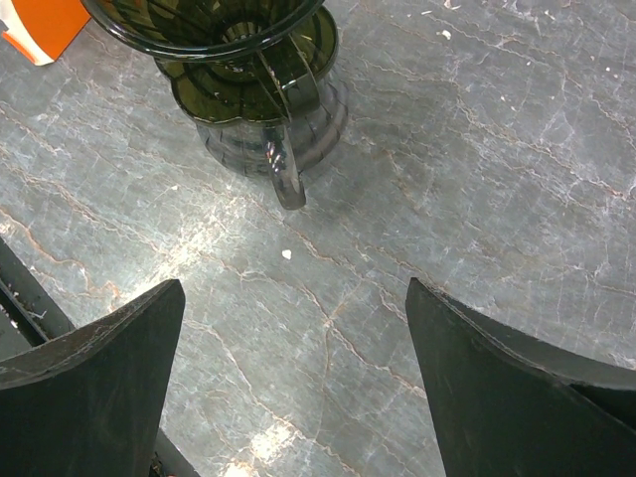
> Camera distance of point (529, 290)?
30.0 cm or so.
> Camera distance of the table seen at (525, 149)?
31.2 cm or so.
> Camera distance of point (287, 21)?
14.6 cm or so.
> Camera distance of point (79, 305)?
30.9 cm or so.
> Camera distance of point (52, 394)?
6.9 cm or so.
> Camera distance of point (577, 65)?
31.9 cm or so.
